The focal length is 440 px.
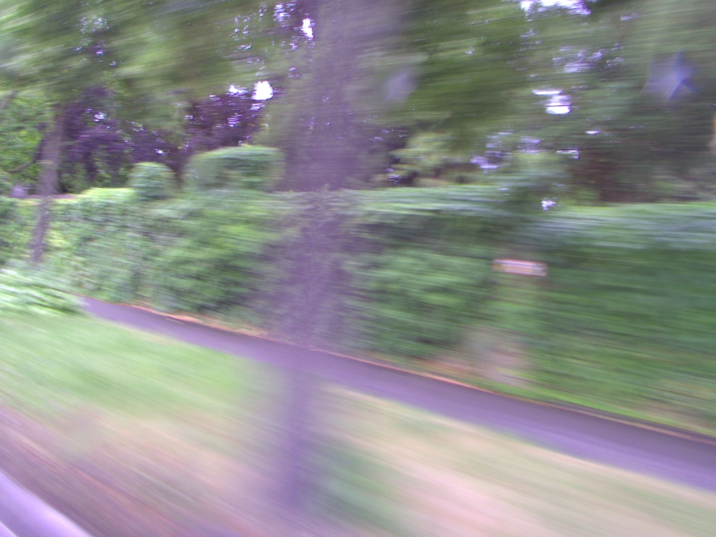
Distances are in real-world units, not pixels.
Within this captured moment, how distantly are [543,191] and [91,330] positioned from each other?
6.57 meters

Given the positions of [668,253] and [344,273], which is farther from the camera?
[668,253]

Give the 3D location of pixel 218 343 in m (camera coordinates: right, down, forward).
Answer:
(-2.35, 1.22, 7.27)

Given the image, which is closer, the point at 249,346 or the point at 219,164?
the point at 249,346

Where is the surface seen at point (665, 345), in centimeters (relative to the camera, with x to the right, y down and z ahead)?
(377, 92, 562)

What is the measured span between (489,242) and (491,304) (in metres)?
0.91

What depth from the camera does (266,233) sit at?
845 centimetres

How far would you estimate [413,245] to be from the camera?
289 inches

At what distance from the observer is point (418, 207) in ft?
23.7

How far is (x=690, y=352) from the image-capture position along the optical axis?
551 centimetres

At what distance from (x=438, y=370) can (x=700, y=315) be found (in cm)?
324

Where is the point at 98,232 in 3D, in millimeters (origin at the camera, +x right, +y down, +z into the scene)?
(-6937, -936, 11481)

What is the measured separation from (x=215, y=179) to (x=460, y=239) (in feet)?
19.8

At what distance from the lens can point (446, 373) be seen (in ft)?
21.8

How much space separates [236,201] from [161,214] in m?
2.18

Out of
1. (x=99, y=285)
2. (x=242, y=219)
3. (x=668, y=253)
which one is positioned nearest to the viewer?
(x=668, y=253)

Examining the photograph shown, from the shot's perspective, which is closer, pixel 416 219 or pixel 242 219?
pixel 416 219

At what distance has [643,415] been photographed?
5618mm

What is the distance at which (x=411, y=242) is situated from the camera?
24.1 feet

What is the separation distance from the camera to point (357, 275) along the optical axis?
7.17 metres

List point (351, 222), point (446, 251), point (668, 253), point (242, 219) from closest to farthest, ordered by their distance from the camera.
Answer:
point (351, 222)
point (668, 253)
point (446, 251)
point (242, 219)

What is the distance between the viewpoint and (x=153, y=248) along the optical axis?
1046 cm

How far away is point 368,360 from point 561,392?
9.11 feet
